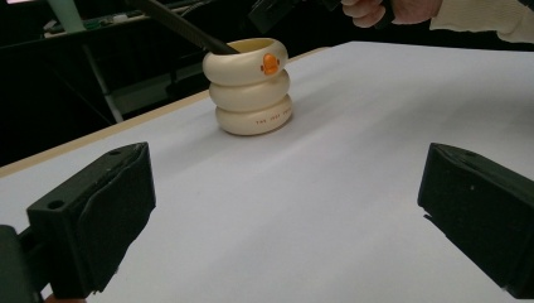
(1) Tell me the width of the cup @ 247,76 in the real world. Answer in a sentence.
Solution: The cup @ 247,76 has a width of 9.7cm.
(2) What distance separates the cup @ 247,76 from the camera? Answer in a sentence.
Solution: The distance between the lens and the cup @ 247,76 is 29.4cm.
